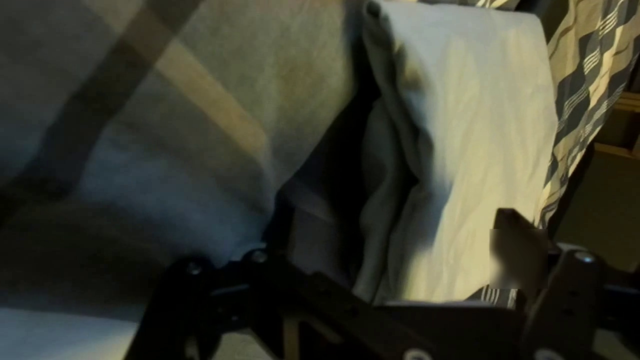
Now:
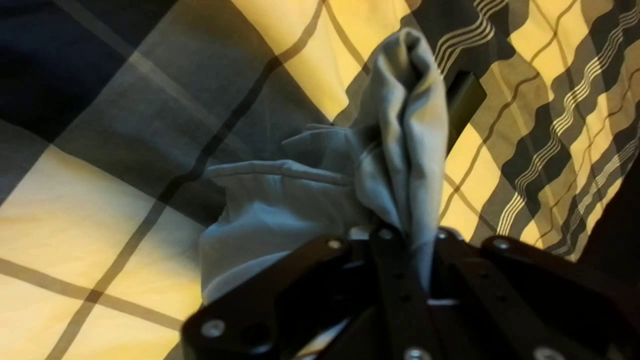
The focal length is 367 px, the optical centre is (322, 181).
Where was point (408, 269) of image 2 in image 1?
on the gripper
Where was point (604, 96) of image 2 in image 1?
[622, 28]
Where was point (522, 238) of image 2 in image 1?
[538, 204]
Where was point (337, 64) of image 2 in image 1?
out of view
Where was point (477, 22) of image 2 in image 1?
out of view
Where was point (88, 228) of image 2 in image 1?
out of view
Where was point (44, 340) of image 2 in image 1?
out of view
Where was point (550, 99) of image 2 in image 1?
[596, 26]
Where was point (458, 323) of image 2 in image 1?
on the gripper
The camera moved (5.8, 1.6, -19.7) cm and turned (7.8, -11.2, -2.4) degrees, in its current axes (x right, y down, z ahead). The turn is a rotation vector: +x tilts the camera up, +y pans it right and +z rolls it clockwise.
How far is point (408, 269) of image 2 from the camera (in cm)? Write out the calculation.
In image 1: it moves with the camera, so can't triangulate
Depth by eye ≈ 10.0 cm
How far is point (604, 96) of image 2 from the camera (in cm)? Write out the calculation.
In image 1: (622, 28)
Lens distortion: small
Corrected for the turn = (622, 28) rotated by (-7.8, 11.2, 2.4) degrees = (752, 75)
Disparity in x = 752 − 604 = 148 px
Pixels from centre = 752 − 322 = 430 px
Depth = (focal length × move right − pixels from centre × move ahead) ÷ disparity = (367 × 5.8 − 430 × (-19.7)) ÷ 148 = (2128.6 − (-8471)) ÷ 148 = 10599.6 ÷ 148 = 71.6 cm
